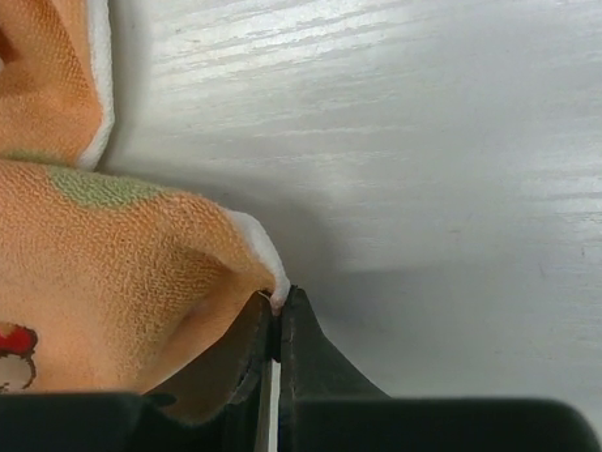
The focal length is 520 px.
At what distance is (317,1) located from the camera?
5.01 inches

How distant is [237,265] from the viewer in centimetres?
13.6

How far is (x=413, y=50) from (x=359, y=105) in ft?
0.06

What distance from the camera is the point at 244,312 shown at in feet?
0.40

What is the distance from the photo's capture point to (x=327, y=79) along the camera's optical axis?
0.13 m

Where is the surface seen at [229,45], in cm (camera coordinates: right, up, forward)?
(-1.9, 4.8, 13.8)

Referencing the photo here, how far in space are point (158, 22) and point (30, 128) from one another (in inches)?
1.90

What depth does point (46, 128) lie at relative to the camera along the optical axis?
5.86 inches

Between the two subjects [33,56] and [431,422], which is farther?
[33,56]

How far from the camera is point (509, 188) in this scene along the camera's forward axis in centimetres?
12.6

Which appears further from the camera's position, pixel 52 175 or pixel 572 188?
pixel 52 175

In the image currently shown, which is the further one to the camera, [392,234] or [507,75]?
[392,234]

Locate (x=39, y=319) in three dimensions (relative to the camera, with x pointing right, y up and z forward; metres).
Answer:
(-0.079, -0.028, 0.155)

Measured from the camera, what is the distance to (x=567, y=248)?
0.411 ft

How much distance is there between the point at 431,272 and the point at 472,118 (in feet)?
0.14

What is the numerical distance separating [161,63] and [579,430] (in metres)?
0.14

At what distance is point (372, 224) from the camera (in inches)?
5.51

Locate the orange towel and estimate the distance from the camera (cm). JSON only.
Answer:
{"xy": [48, 246], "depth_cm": 13.7}
